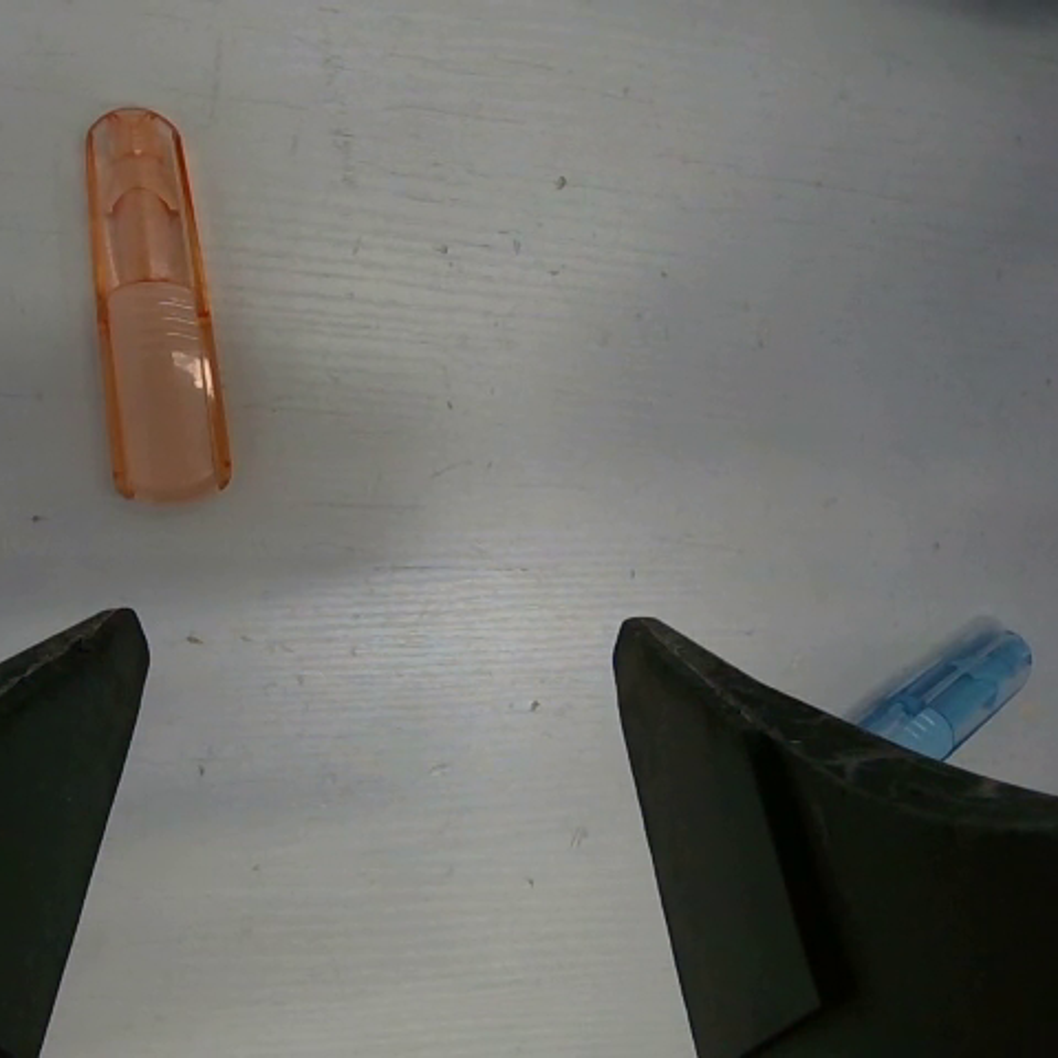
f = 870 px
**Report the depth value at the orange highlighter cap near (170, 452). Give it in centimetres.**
The depth is 19 cm.

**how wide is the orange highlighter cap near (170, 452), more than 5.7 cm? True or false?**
False

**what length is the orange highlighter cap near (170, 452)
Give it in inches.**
That's around 3 in.

